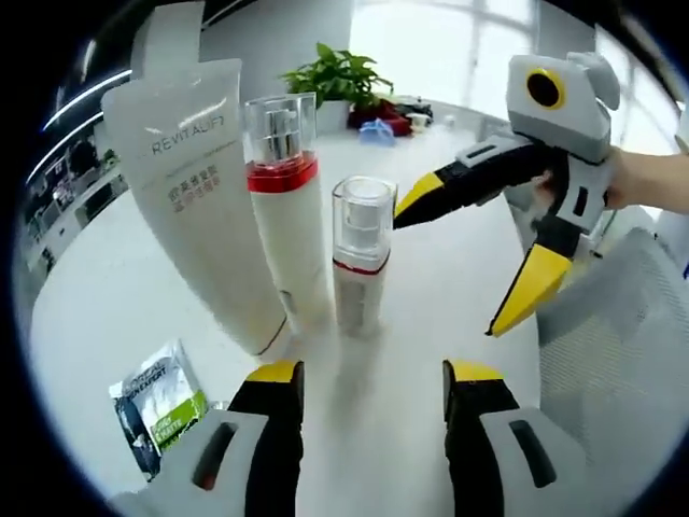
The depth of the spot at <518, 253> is 278 millimetres.
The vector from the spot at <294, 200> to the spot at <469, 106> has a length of 2147 millimetres.
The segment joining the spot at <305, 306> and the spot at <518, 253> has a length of 293 millimetres.
